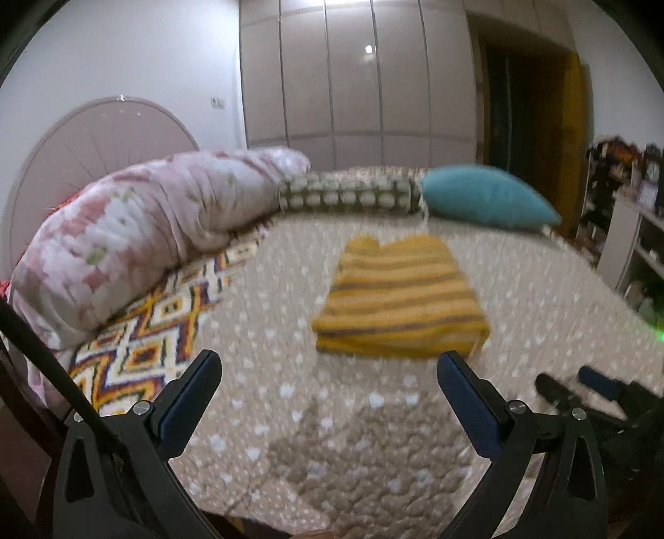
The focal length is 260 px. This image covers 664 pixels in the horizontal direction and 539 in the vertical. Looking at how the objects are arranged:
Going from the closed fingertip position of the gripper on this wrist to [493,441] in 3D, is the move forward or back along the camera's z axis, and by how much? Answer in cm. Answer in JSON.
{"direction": "back", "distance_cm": 7.5}

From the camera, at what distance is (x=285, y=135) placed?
2.054 meters

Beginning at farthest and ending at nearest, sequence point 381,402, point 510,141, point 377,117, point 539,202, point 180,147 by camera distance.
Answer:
point 510,141
point 377,117
point 180,147
point 539,202
point 381,402

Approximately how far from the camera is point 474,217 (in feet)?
1.913

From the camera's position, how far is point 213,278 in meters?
0.477

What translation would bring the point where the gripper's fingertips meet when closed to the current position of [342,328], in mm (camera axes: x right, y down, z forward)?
(13, 20, 141)

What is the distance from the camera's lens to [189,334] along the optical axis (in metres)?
0.342

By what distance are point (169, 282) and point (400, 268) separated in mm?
463

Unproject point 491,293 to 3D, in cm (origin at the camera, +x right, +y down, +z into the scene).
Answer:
(26.9, 2.6, 36.5)

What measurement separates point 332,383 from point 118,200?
518 mm

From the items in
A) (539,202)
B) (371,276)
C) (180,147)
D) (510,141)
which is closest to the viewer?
(371,276)

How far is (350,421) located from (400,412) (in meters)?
0.050

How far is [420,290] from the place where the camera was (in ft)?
0.999

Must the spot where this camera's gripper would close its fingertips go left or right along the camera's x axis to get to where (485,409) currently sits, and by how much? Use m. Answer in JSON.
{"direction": "right", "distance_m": 0.051}

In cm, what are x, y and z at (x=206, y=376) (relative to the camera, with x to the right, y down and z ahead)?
(-5.1, 4.1, 9.1)

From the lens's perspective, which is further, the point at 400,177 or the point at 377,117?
the point at 377,117

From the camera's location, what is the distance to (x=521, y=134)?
2.154m

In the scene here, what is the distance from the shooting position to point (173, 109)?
3.770 ft

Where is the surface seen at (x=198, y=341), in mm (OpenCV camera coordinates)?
(-187, 89, 321)

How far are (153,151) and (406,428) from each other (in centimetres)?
164.8

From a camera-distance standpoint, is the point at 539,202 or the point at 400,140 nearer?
the point at 539,202

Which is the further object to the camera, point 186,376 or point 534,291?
point 534,291

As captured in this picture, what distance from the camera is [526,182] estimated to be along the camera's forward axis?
243.8 centimetres

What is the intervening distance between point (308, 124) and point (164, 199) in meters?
1.949

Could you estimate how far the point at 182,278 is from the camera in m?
0.485

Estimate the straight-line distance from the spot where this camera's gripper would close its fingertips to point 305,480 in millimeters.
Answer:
141

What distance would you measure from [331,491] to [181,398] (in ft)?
0.549
